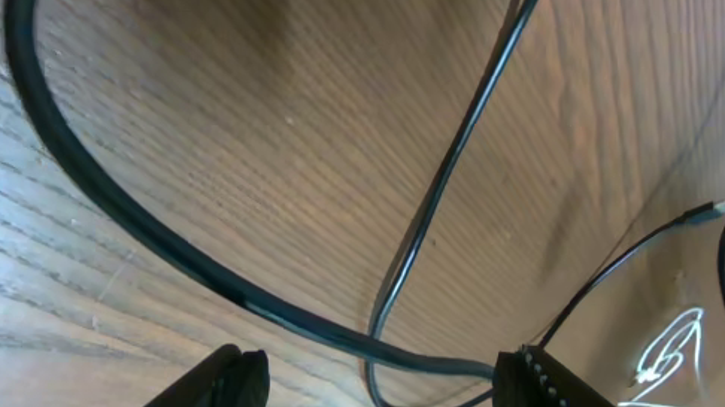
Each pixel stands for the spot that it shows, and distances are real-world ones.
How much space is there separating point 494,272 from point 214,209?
0.164 metres

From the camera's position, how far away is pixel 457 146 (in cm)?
19.9

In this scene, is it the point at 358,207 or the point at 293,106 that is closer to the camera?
the point at 293,106

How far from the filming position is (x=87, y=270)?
147mm

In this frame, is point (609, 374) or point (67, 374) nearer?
point (67, 374)

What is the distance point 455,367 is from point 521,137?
0.153 meters

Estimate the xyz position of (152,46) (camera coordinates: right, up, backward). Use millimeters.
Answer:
(-53, 40, -125)

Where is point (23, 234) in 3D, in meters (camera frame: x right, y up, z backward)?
(-0.091, -0.008, -0.133)

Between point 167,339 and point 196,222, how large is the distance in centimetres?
4.9

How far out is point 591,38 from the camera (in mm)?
206

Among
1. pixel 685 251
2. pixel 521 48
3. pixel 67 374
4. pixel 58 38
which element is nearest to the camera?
pixel 58 38

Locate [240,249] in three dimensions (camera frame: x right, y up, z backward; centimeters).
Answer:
(-4.2, -1.6, -17.1)

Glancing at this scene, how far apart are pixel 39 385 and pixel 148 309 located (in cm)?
4.0

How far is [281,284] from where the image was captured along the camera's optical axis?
18.9 centimetres

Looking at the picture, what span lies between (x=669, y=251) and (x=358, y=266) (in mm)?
310

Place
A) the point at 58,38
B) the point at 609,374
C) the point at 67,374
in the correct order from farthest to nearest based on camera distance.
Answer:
the point at 609,374 → the point at 67,374 → the point at 58,38

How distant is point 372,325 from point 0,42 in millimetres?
177

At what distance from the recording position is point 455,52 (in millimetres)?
174

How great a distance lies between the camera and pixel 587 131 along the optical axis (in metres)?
0.241

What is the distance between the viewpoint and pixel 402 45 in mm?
161

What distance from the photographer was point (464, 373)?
30.7 centimetres

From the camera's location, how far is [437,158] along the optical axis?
0.197m

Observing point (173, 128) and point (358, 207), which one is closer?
point (173, 128)
